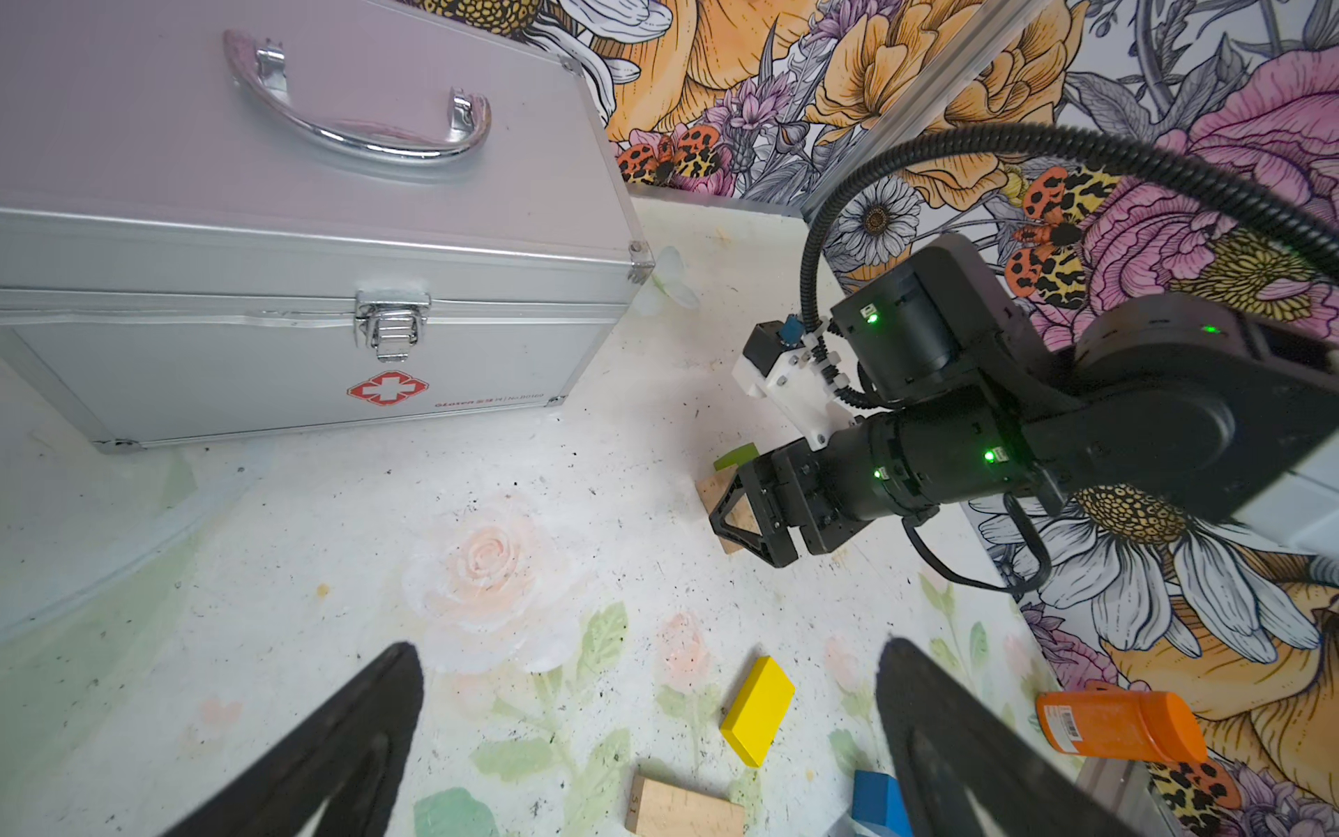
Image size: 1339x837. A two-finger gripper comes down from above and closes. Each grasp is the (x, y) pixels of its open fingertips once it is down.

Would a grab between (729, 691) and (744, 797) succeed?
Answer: No

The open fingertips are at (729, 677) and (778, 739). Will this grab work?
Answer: Yes

